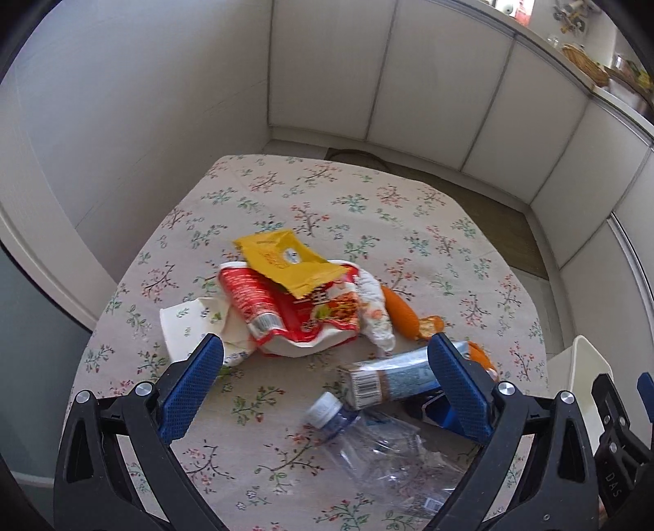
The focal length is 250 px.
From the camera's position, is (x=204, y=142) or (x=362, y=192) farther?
(x=204, y=142)

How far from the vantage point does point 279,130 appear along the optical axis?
2.997 feet

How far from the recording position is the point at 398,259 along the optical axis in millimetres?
311

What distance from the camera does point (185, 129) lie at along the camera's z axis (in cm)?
45.0

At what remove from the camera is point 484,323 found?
276 mm

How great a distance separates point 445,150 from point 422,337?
83.7cm

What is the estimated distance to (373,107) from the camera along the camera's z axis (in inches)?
29.26

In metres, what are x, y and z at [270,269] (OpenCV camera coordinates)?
(-0.050, 0.002, 0.221)

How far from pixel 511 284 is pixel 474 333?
0.134 meters

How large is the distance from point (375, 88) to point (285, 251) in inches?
29.73

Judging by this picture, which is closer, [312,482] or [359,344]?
[312,482]

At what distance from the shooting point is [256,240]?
25.8 cm

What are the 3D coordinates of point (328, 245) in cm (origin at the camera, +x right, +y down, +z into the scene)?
(0.2, -2.7, 30.8)

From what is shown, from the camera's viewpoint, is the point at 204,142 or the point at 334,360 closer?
the point at 334,360

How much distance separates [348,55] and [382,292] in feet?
2.608

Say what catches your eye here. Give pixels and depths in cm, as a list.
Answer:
- worktop (368, 213): 34.9 cm

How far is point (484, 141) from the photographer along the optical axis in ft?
2.348

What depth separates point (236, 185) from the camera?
36.6cm
